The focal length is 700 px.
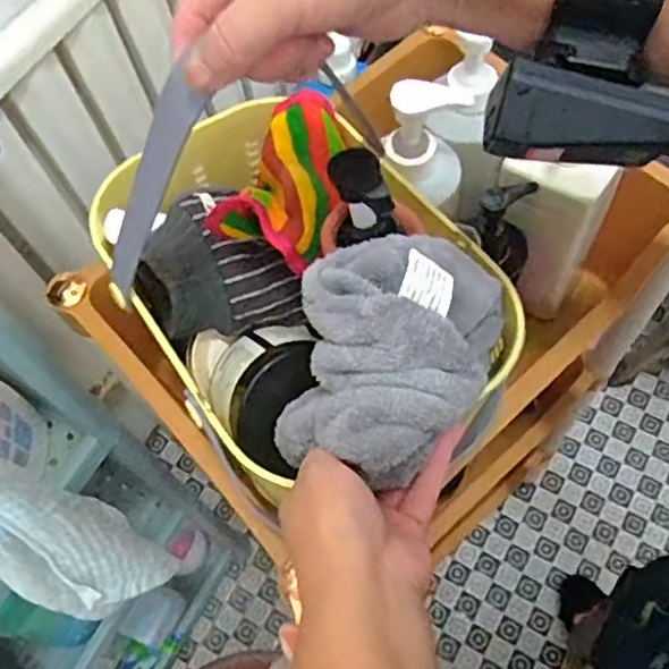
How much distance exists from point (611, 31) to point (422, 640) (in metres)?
0.239

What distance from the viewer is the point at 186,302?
44.8cm

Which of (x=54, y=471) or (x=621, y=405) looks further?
(x=621, y=405)

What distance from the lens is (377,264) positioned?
361 mm

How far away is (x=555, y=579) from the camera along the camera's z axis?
526 mm

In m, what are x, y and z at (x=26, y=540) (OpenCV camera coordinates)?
(-0.223, 0.149, 0.508)

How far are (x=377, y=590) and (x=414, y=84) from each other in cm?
32.0

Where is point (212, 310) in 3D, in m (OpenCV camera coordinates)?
(-0.079, -0.016, 0.453)

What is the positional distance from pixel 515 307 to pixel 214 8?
238mm

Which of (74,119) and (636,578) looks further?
(74,119)

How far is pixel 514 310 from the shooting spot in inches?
16.41

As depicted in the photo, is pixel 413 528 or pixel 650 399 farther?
pixel 650 399

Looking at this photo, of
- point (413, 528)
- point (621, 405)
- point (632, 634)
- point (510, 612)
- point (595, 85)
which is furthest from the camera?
point (621, 405)

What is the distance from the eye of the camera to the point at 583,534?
1.772ft

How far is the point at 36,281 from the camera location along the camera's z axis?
841 millimetres

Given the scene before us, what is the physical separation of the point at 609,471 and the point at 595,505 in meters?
0.031

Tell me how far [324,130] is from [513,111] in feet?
0.713

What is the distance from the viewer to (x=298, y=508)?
304mm

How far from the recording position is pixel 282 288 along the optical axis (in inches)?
18.27

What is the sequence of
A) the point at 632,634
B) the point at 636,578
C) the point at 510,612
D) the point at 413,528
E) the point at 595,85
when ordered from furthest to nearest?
the point at 510,612
the point at 636,578
the point at 632,634
the point at 413,528
the point at 595,85

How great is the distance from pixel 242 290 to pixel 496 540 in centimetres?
28.0

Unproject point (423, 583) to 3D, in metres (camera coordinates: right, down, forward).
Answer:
(0.037, 0.104, 0.293)

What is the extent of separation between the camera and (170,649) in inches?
44.82
